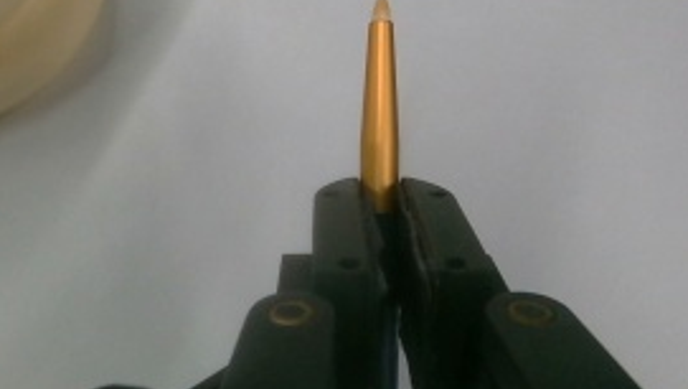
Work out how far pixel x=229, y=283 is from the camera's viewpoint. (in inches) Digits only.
6.2

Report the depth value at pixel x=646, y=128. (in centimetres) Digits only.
20.1

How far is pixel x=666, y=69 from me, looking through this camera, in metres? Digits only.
0.211

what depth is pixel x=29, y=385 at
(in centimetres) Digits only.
14.1

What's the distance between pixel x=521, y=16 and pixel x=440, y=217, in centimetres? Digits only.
14.2

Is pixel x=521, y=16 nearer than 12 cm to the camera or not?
nope

